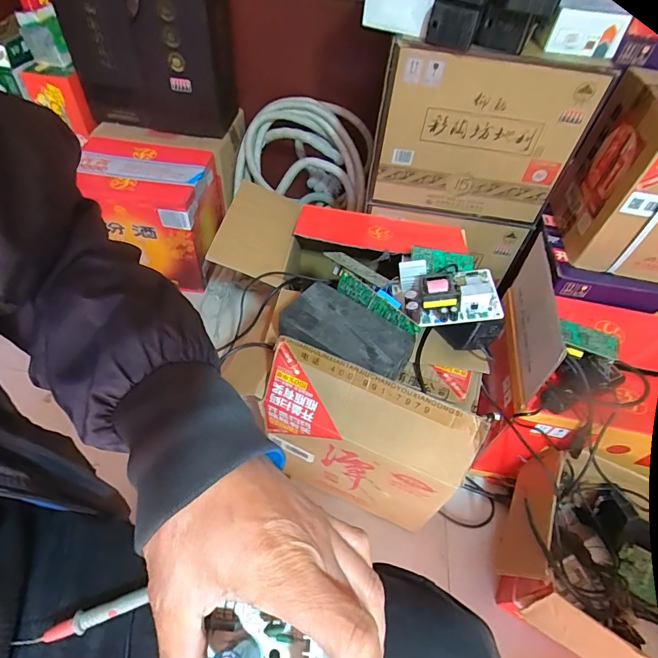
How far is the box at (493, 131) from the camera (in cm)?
82.7
